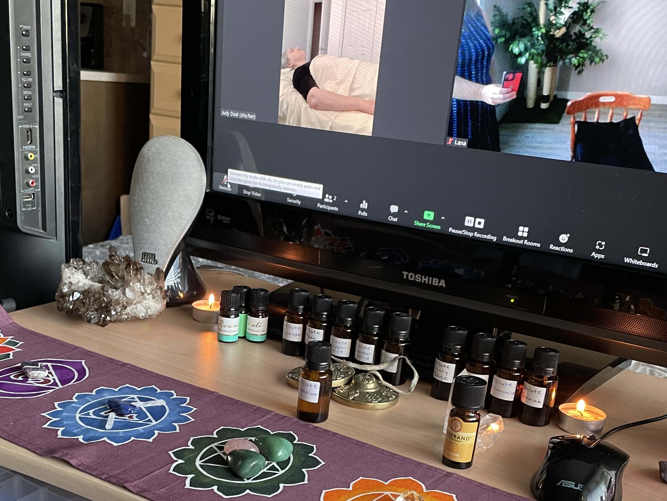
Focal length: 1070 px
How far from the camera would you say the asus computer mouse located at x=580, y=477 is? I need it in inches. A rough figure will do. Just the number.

28

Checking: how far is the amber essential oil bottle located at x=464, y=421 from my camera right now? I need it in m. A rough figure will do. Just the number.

0.76

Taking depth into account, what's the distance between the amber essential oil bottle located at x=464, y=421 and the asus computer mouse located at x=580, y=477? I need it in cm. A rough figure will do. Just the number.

9

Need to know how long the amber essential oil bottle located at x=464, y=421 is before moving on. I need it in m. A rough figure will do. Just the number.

0.07

